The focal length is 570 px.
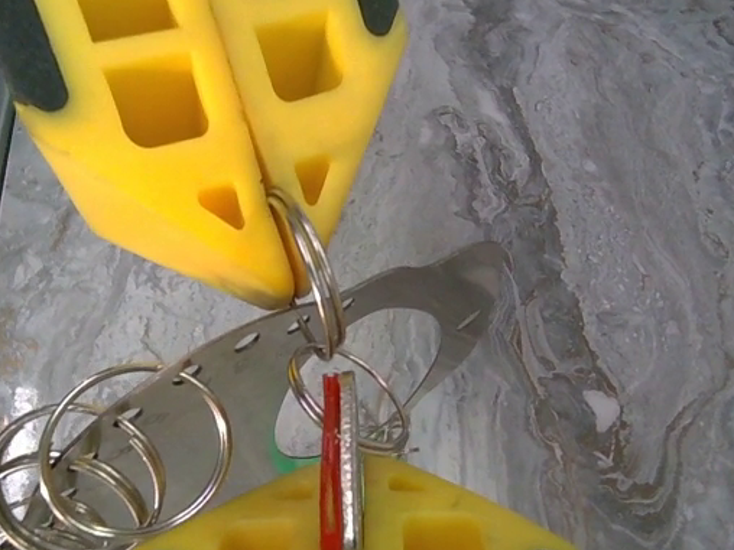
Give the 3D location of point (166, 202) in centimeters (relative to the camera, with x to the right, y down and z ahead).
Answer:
(-2.5, -0.9, 6.8)

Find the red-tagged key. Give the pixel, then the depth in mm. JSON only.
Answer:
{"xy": [331, 468], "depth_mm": 67}

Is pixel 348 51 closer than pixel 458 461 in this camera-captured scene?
Yes

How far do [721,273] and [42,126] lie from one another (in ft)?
1.281

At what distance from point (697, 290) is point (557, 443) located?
0.148 m

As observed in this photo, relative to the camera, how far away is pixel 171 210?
69 mm

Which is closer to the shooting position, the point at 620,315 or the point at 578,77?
the point at 620,315

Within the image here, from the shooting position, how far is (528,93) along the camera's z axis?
1.398 ft

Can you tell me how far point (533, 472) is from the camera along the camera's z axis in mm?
261

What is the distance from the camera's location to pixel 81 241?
28.4 cm

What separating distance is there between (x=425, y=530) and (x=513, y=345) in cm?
23.7

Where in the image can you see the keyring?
(314, 272)

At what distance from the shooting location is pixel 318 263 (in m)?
0.076

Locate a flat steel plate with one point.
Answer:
[435, 309]

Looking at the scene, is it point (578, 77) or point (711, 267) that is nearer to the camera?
point (711, 267)

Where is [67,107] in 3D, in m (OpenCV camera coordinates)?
(-0.035, -0.019, 0.064)

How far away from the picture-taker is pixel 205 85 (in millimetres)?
69

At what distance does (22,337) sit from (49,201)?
82 mm

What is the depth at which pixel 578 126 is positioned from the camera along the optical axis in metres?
0.415

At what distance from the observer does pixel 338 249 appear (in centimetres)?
31.3
